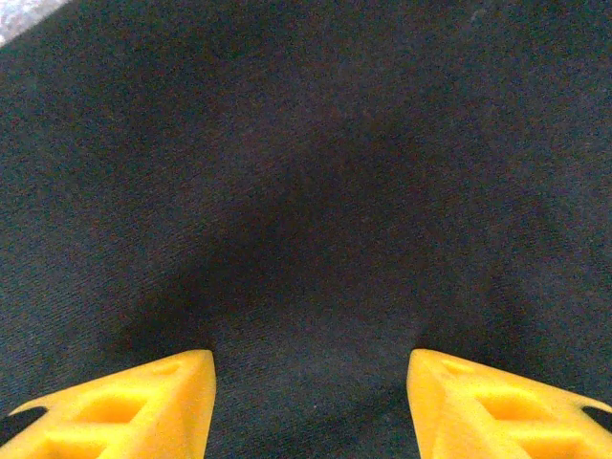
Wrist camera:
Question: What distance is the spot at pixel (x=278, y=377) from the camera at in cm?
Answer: about 10.1 centimeters

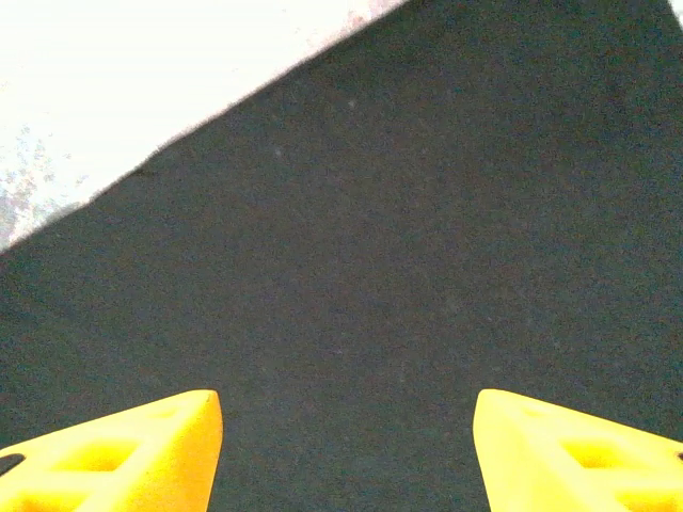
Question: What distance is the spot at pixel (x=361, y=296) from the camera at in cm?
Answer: about 18.4 centimeters

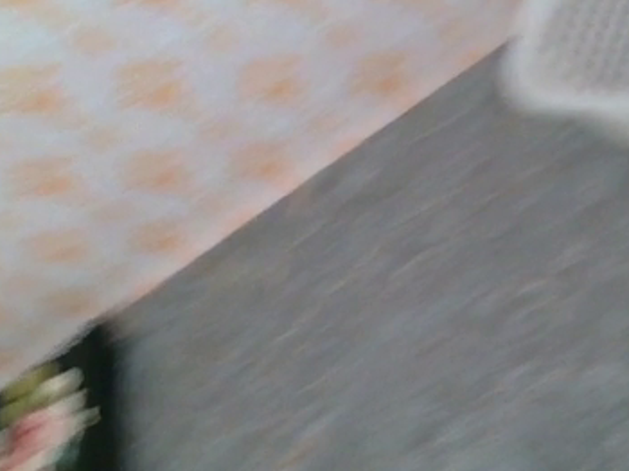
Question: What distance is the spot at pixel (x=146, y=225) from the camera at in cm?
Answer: about 71.7 centimeters

